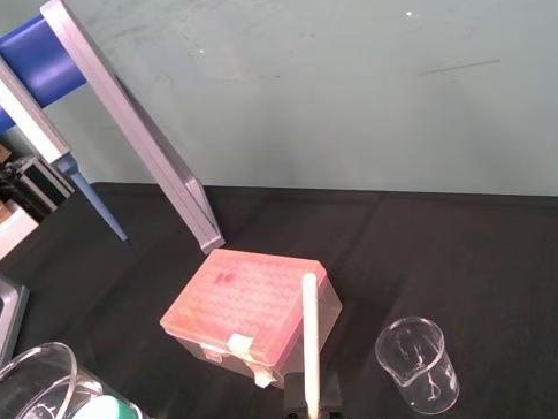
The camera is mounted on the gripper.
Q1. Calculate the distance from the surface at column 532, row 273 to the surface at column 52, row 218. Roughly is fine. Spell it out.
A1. Seven hundred fifty-three millimetres.

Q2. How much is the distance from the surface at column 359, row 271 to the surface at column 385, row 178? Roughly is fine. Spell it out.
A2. Four hundred eighty-eight millimetres.

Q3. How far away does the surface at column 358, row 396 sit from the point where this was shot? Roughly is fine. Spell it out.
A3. Three hundred millimetres.

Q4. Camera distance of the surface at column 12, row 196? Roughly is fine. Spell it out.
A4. One thousand six hundred ninety-seven millimetres.

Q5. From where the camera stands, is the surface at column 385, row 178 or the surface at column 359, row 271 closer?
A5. The surface at column 359, row 271.

